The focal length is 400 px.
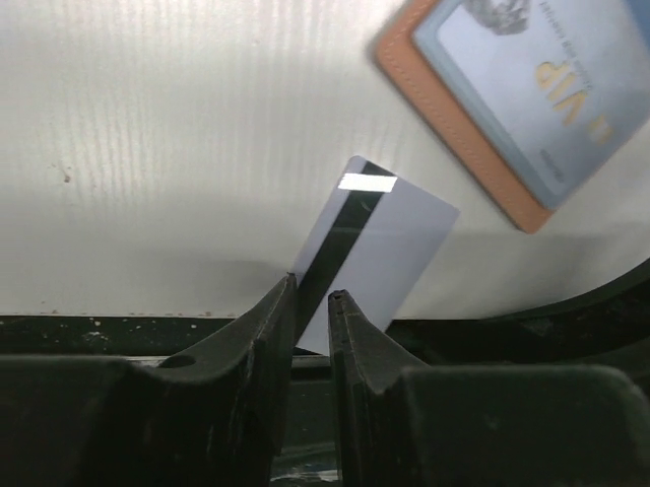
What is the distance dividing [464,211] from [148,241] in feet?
0.404

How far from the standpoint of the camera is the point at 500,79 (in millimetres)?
135

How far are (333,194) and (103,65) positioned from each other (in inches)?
3.27

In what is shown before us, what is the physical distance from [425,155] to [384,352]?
0.090 metres

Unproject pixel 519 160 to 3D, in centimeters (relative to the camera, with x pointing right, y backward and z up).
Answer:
(7.3, -15.0, 3.3)

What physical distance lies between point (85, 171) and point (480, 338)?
0.178 metres

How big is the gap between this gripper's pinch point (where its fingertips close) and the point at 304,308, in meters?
0.020

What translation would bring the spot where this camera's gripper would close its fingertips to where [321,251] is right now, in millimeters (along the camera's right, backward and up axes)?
(4, -8, 18)

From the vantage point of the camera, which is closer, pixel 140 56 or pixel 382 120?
pixel 140 56

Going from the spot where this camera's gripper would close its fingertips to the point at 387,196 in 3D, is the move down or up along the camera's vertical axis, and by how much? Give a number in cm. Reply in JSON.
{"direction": "up", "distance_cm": 3.9}

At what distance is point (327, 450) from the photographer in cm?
20.8

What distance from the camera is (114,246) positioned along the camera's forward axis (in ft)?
0.456

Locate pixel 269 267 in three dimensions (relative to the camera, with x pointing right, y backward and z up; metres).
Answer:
(-0.023, -0.156, -0.007)

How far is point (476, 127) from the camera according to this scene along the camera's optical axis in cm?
14.3

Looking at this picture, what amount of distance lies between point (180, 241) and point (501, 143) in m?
0.123

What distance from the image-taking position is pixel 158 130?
0.127m

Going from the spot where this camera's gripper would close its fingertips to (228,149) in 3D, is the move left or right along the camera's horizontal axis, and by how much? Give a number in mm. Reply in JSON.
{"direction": "left", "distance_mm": 27}

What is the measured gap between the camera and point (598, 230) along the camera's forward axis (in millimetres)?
184

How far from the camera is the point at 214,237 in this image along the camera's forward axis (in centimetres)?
14.6

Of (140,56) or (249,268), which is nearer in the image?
(140,56)

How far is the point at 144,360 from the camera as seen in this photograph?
6.42 inches

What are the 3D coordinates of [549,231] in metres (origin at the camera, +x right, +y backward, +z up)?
(0.100, -0.178, 0.007)

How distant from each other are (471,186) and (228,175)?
0.095m

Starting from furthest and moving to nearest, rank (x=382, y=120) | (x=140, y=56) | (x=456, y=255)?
(x=456, y=255), (x=382, y=120), (x=140, y=56)

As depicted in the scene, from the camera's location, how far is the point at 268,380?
0.337 ft

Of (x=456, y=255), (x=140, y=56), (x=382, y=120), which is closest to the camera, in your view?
(x=140, y=56)
